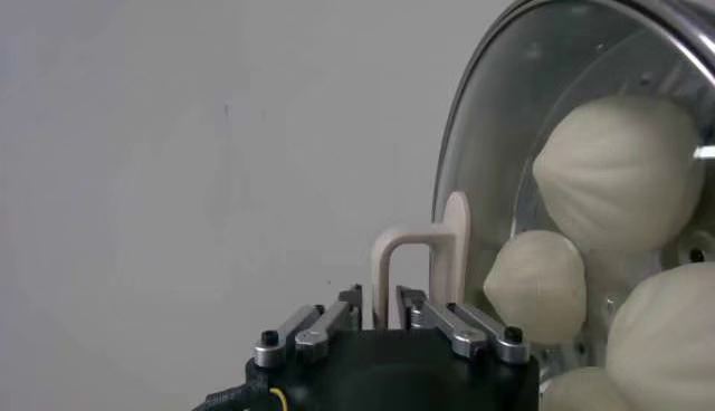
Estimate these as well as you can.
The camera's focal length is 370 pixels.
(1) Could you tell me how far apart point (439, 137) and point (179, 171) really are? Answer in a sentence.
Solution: As the crow flies, point (439, 137) to point (179, 171) is 0.339 m.
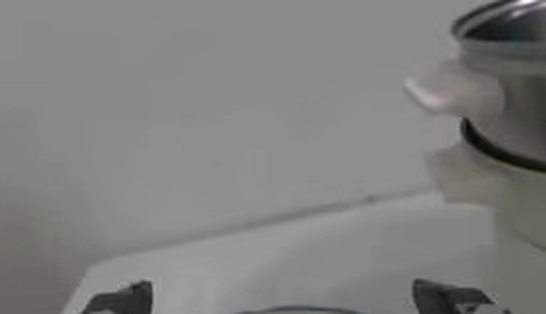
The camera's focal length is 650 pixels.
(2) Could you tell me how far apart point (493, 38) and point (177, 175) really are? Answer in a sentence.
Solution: As the crow flies, point (493, 38) to point (177, 175) is 0.395 m.
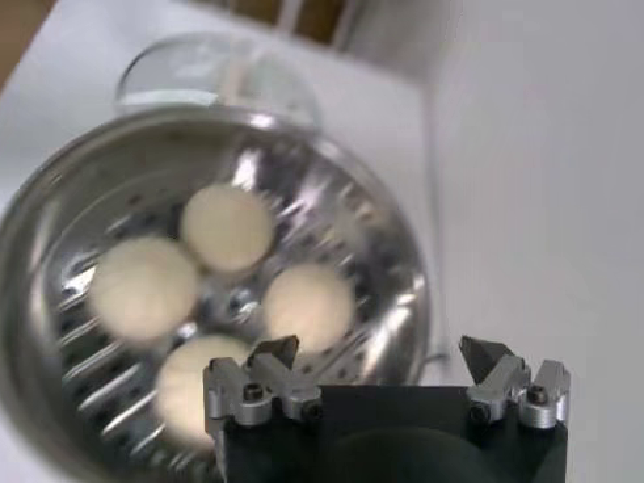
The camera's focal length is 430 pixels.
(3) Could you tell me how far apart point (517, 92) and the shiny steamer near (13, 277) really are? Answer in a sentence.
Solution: As the crow flies, point (517, 92) to the shiny steamer near (13, 277) is 0.543 m.
